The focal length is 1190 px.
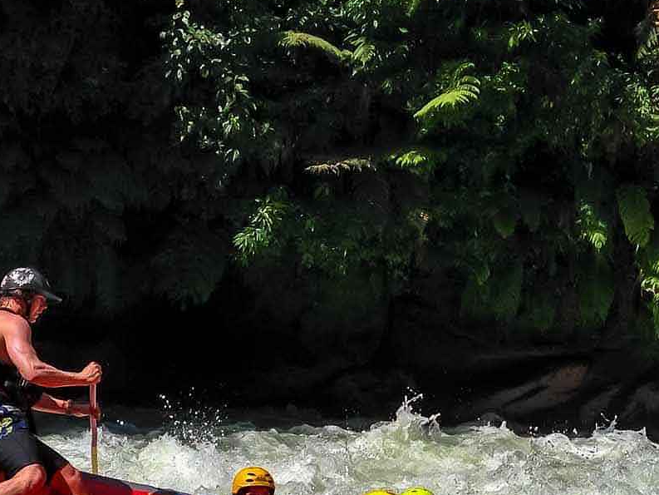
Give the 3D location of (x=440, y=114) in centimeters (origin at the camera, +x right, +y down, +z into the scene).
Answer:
(86, -102, 934)

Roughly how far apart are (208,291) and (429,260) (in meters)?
1.83

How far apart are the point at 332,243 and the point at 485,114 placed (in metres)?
1.59

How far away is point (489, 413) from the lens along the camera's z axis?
10.4m

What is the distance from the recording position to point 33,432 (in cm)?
624

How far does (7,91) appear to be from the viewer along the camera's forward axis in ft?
30.8

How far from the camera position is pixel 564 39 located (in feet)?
31.8

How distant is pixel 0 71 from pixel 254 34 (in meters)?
1.89

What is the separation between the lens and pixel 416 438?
941 centimetres

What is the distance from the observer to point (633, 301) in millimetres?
10116

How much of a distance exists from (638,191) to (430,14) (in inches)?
86.7

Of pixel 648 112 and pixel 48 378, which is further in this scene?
pixel 648 112

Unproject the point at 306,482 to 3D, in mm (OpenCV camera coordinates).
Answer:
(-161, 1595, 8060)

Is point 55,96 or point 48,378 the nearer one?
point 48,378

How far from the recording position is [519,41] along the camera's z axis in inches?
372

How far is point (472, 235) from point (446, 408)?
5.52 feet

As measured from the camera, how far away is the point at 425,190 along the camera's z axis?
31.9 ft

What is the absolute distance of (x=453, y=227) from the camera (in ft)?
32.5

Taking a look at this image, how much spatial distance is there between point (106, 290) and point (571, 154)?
3.94 m

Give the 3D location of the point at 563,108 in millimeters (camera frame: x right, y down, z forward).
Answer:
(1899, -1120, 9666)
